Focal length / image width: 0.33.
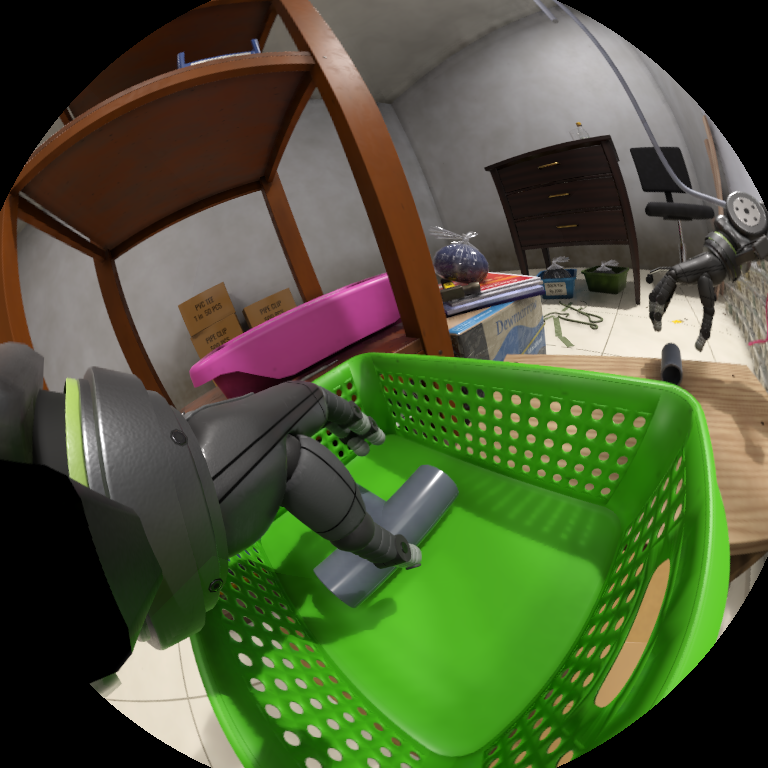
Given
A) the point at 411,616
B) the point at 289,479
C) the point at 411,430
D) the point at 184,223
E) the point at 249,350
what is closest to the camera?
the point at 289,479

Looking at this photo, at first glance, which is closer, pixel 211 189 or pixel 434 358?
pixel 434 358

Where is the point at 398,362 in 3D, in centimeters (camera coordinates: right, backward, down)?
(1.3, -23.5, -2.0)

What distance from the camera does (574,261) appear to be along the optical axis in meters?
1.63

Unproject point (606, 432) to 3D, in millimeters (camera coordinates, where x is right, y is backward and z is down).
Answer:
(133, -109, 29)

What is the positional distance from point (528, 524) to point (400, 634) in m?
0.11

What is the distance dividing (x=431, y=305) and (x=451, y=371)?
0.19m

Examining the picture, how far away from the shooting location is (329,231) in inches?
76.45

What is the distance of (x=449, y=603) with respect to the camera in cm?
11.2

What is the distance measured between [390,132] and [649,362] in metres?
3.40

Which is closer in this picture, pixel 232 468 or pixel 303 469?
pixel 232 468

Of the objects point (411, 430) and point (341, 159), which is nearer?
point (411, 430)

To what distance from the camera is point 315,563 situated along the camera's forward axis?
16.6cm

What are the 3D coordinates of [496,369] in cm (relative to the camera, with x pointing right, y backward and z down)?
(7.6, -15.9, -1.0)

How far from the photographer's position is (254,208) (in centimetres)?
154.4

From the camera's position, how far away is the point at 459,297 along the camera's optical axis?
47.1 cm

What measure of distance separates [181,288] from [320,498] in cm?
216.3

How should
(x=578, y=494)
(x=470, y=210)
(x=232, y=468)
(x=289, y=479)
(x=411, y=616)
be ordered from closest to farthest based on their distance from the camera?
1. (x=232, y=468)
2. (x=289, y=479)
3. (x=411, y=616)
4. (x=578, y=494)
5. (x=470, y=210)

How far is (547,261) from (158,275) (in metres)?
2.79

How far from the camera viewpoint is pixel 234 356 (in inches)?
11.73

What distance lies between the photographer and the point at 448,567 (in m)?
0.14

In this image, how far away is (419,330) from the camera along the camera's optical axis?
0.35m

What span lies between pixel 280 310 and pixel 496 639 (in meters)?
1.88
